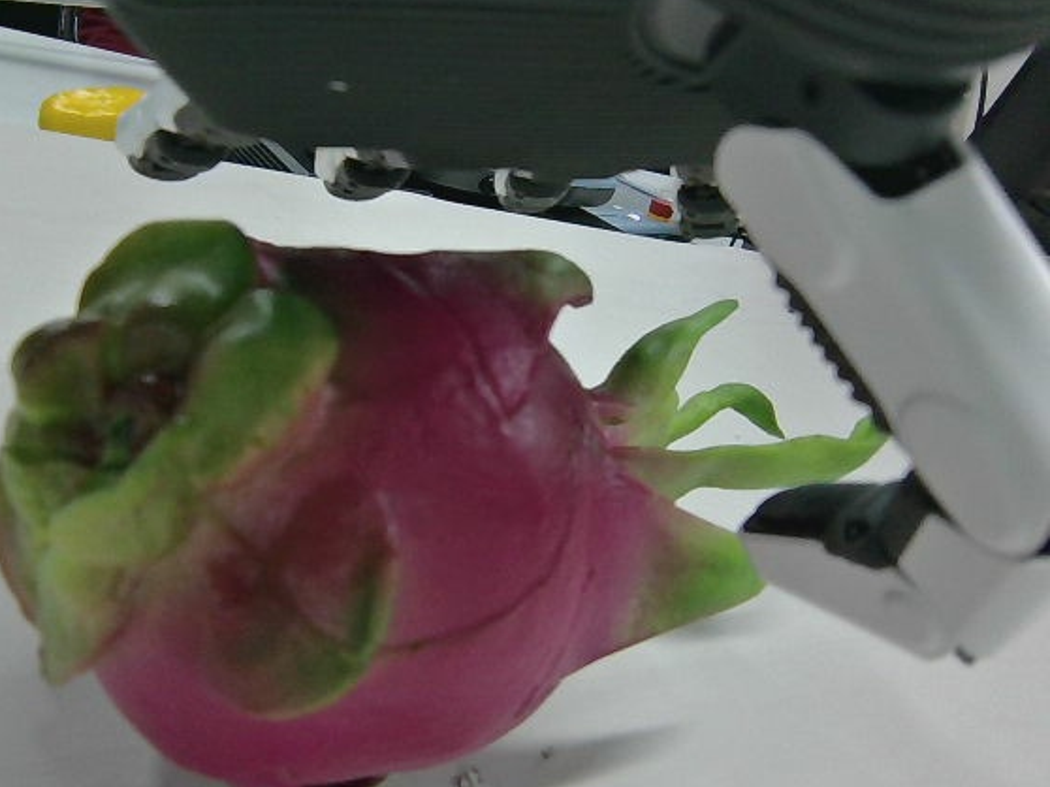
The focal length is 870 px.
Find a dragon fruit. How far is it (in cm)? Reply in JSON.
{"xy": [317, 499], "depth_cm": 11.7}
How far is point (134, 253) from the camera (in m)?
0.137
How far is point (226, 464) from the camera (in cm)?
11.0
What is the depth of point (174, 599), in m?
0.115
